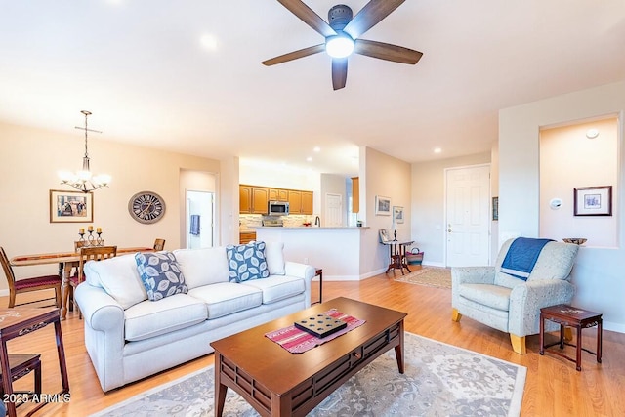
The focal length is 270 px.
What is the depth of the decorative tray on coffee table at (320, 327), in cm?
188.3
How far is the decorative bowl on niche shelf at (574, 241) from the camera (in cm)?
311.6
